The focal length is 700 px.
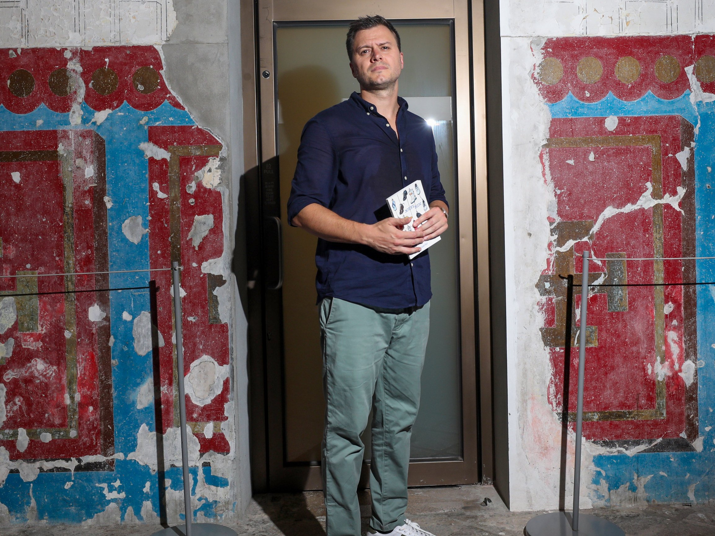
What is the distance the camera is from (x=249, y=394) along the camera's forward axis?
2980mm

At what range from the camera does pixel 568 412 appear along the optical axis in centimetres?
282

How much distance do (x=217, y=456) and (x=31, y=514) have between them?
751mm

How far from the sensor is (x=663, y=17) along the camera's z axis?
266 centimetres

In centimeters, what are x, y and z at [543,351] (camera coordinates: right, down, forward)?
(74, 33, 279)

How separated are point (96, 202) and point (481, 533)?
1922 mm

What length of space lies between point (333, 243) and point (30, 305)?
128cm

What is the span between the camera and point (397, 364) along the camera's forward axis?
238cm

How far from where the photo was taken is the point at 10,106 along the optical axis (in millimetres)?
2673

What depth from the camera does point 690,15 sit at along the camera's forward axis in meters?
2.67

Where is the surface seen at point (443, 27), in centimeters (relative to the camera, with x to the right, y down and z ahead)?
(37, -103, 292)

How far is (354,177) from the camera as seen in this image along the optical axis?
90.5 inches

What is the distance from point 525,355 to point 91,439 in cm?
173

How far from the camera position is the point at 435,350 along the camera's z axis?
3.05 meters

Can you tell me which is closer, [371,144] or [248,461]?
[371,144]

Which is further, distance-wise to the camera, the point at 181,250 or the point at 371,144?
the point at 181,250

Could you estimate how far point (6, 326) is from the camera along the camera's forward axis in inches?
109

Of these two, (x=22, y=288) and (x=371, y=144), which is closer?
(x=371, y=144)

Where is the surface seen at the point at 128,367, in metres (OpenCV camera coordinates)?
(-0.89, 0.38, 2.78)

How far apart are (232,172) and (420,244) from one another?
0.90m

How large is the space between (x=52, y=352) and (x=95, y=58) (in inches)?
45.3
